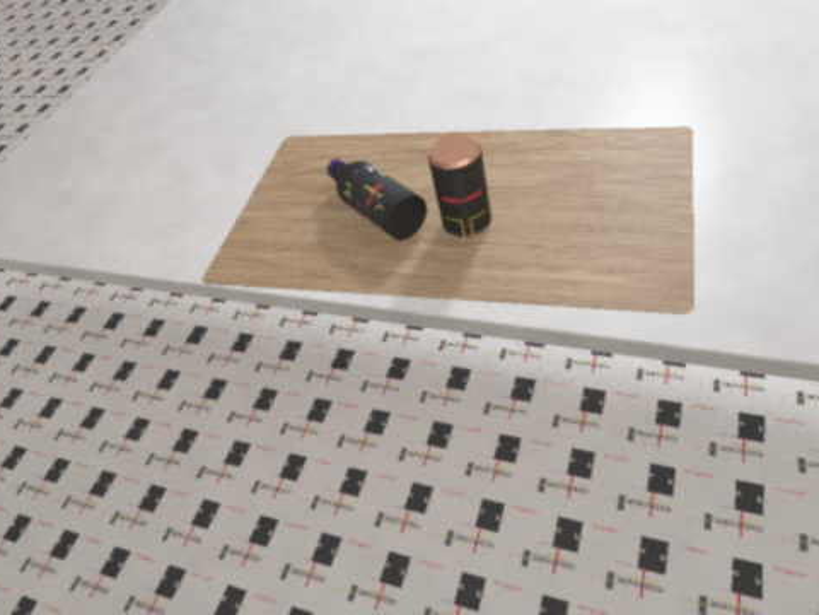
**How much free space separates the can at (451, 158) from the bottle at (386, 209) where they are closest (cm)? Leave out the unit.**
1.7

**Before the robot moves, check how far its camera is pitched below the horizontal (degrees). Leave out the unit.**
48

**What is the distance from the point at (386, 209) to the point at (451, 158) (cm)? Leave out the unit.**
11.4

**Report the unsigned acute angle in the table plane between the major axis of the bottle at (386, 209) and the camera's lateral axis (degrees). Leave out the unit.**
51

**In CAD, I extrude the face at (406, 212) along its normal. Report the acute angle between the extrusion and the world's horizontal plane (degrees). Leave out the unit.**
0

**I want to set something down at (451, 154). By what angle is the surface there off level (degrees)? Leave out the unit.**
1

